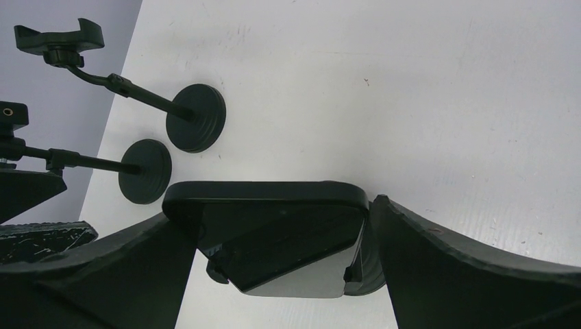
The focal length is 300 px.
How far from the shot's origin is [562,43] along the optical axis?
30.0 centimetres

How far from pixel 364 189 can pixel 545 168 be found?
0.178 metres

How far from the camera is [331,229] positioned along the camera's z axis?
113 millimetres

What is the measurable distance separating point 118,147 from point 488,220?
0.601 metres

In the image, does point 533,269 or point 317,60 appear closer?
point 533,269

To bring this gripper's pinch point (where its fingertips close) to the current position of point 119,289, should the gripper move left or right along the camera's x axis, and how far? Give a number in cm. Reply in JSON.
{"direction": "left", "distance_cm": 3.4}

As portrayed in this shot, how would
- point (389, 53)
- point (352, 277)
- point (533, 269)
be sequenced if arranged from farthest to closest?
point (389, 53), point (352, 277), point (533, 269)

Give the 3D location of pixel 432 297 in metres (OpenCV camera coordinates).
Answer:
(0.047, 0.043, 0.097)

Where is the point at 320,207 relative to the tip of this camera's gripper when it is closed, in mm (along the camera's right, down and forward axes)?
(11, -4, -49)

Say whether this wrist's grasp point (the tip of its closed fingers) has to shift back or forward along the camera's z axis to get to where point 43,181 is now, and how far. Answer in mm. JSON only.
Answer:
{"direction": "forward", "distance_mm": 84}

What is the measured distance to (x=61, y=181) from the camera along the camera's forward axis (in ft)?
0.795

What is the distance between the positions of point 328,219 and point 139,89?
14.17 inches

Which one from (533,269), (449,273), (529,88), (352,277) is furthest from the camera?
(529,88)

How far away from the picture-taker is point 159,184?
485 millimetres

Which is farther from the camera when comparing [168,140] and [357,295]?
[168,140]

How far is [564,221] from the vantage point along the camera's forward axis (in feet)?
0.907

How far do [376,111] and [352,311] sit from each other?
0.241 metres

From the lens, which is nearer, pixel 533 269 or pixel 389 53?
pixel 533 269

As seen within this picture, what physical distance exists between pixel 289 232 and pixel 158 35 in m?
0.586

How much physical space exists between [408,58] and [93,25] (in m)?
0.351

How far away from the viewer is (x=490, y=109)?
316 millimetres

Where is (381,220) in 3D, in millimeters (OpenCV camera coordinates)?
(42, 25, 137)

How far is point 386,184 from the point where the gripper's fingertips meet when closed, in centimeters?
22.9

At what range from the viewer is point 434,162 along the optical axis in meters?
0.331

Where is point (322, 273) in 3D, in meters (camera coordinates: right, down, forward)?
(0.017, 0.056, 0.156)

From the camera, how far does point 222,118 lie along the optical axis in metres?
0.461

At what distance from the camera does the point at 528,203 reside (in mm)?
290
